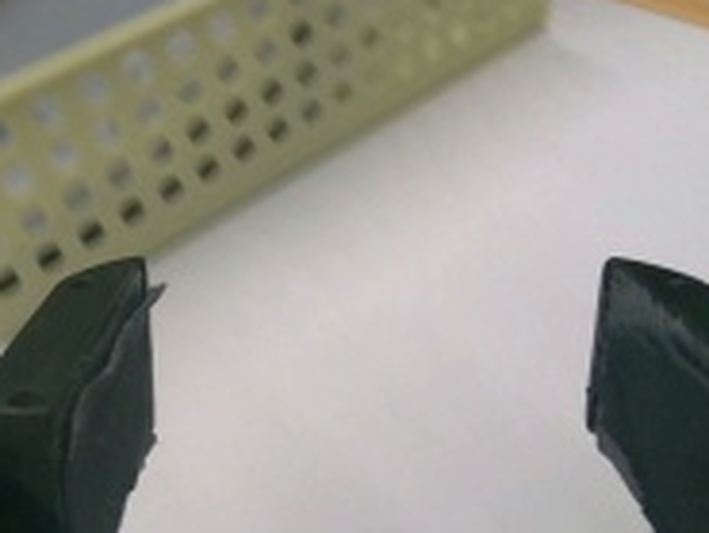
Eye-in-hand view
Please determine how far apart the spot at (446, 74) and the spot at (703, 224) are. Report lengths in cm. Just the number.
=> 12
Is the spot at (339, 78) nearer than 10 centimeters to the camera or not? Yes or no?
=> No
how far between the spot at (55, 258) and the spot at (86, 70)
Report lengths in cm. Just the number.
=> 6
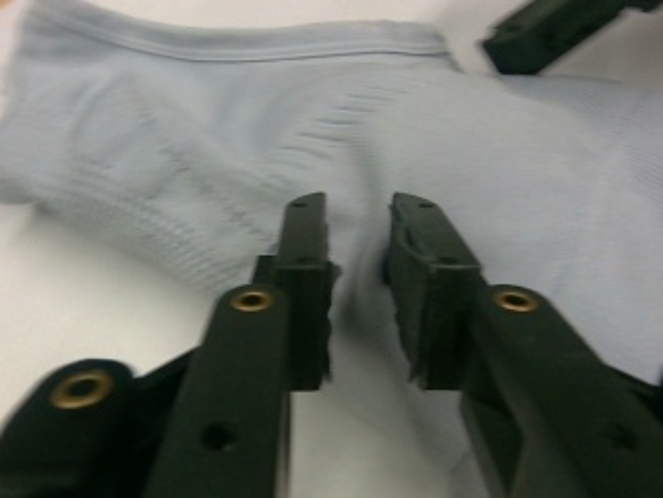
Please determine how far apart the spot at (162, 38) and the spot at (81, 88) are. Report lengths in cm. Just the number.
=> 4
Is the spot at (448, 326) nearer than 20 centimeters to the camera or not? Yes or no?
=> Yes
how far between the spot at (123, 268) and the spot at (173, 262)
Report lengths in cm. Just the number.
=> 4
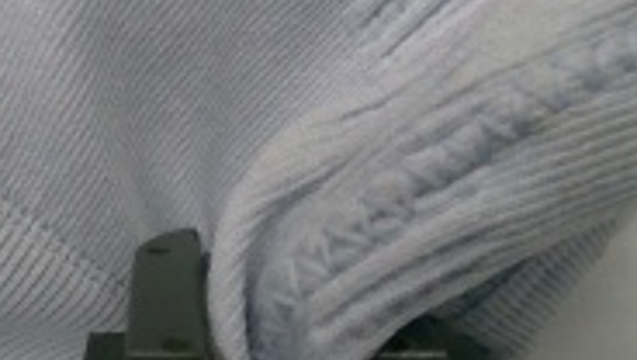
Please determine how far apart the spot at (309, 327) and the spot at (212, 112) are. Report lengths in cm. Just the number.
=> 4
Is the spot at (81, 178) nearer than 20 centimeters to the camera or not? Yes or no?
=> Yes
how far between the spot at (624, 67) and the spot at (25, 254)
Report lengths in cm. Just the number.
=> 7
